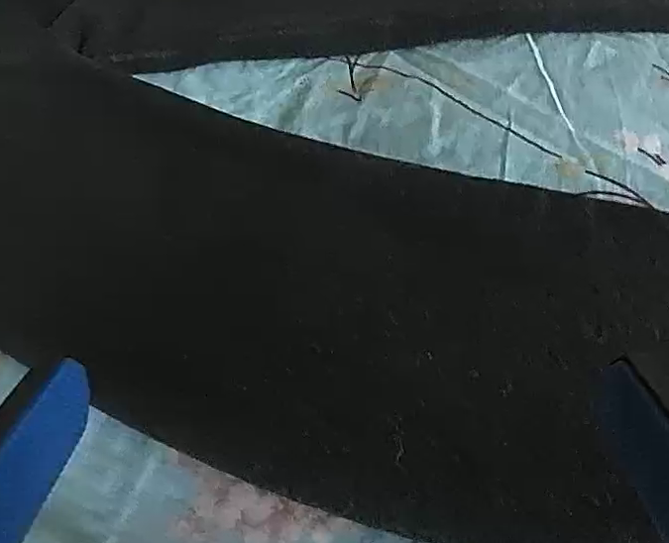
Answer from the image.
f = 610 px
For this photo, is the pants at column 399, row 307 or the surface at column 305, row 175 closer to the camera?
The pants at column 399, row 307.
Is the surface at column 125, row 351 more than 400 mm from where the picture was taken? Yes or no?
No.
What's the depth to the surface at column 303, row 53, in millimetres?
~296 mm.
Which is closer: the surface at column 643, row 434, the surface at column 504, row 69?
The surface at column 643, row 434.
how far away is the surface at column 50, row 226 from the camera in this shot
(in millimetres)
~238 mm.
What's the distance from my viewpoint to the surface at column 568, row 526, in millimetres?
~122 mm.
